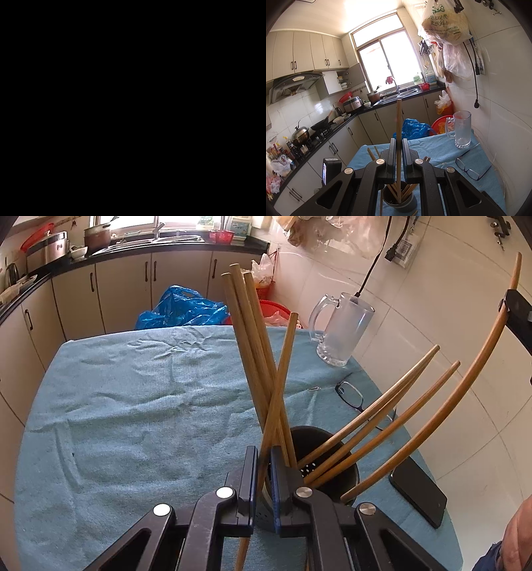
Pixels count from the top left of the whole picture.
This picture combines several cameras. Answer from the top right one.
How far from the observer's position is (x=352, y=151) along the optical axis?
130.0 cm

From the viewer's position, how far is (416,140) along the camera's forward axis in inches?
21.82

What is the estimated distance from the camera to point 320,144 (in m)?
0.85

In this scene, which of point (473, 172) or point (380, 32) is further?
point (380, 32)

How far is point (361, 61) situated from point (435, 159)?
2.22 m

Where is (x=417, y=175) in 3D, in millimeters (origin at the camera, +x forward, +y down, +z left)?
(67, 46, -15)

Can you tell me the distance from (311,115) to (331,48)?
4.302 ft

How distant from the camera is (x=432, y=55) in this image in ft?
3.89

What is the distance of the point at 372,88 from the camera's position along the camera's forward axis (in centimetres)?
209.0

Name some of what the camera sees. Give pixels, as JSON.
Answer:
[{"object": "black holder", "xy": [408, 206]}]

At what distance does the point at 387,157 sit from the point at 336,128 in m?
1.32

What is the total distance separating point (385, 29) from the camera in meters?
1.56

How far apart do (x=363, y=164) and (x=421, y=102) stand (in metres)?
1.12

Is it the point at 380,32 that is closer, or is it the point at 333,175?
the point at 333,175

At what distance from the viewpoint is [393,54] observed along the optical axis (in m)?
1.75

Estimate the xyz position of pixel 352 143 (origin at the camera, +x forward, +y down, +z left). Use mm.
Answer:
(1348, 417, 652)

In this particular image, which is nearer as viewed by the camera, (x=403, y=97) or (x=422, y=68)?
(x=403, y=97)

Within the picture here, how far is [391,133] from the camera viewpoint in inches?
64.98
